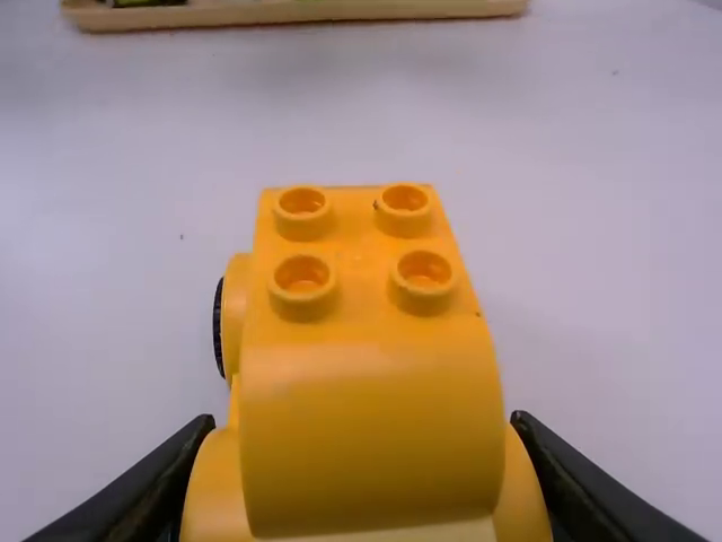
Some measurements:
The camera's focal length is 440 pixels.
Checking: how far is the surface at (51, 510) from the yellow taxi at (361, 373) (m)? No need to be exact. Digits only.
0.09
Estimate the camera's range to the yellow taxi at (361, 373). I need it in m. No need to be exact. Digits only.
0.06
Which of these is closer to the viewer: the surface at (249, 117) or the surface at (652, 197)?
surface at (652, 197)
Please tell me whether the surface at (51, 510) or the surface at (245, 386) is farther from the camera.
surface at (51, 510)
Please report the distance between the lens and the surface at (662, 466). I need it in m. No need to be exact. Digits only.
0.11
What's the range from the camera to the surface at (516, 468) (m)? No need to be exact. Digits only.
0.07
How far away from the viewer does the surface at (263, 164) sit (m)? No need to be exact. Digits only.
0.21
